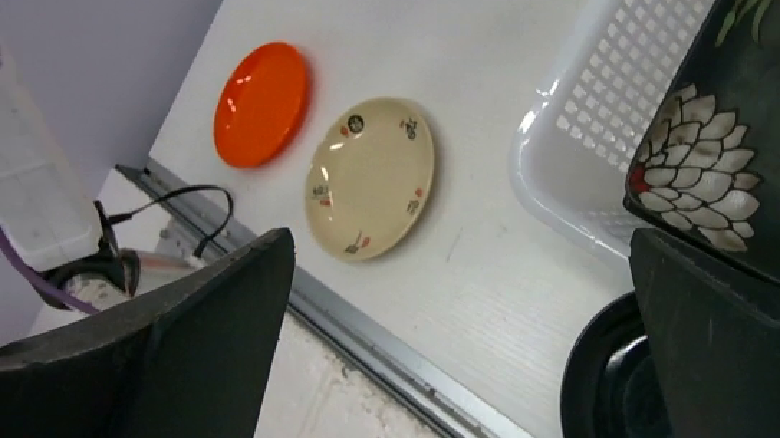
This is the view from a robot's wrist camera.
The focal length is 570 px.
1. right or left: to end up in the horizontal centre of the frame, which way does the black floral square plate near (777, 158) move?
Left.
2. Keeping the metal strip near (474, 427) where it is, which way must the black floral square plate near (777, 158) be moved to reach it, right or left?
Left.
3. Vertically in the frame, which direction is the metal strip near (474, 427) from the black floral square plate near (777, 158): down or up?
Down.
